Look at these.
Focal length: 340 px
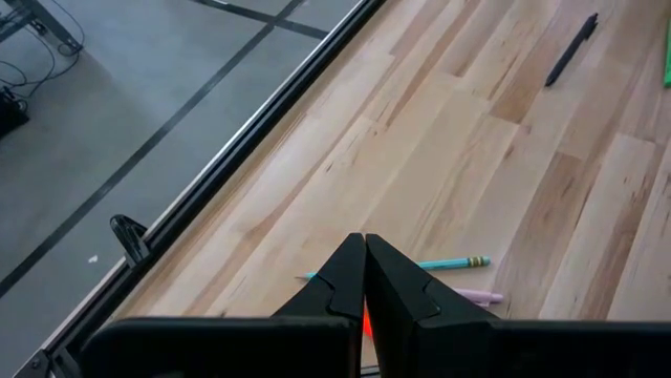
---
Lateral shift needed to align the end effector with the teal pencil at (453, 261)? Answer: Something like 10.1 centimeters to the right.
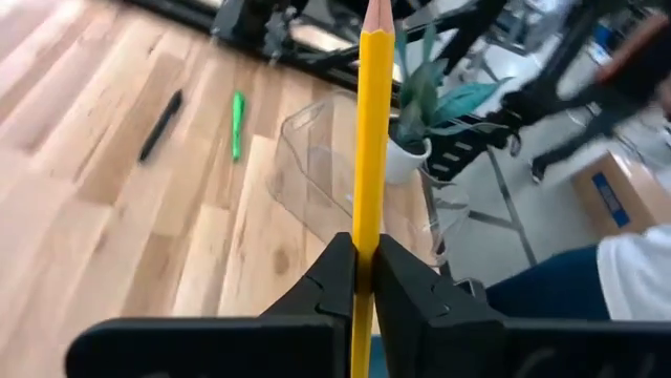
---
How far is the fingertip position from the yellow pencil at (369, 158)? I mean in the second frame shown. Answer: Distance is 3.7 centimeters.
